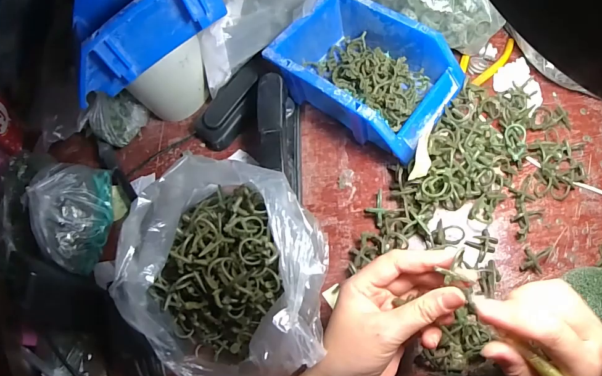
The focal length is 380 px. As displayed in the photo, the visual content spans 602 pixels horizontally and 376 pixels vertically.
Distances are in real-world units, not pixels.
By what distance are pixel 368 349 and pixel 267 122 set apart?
0.749 feet

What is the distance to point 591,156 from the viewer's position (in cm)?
32.9

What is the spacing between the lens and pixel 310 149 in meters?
0.411

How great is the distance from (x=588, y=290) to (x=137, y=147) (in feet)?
1.745

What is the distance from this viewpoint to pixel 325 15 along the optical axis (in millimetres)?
395

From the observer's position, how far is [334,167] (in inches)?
15.64

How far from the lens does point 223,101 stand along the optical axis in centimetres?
41.7

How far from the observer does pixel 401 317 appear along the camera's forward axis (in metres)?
0.237

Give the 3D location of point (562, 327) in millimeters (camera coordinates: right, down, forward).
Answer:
(140, 87, 169)

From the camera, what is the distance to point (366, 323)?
0.802 ft

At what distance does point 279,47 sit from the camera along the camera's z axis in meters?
0.371

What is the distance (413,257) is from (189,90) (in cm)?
31.8

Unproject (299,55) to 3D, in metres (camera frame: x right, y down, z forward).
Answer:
(-0.006, -0.147, 0.412)

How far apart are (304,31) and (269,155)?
138 millimetres

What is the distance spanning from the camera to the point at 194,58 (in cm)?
41.0

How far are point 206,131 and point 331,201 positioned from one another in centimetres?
16.4

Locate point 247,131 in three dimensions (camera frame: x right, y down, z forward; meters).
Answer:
(-0.063, -0.062, 0.430)
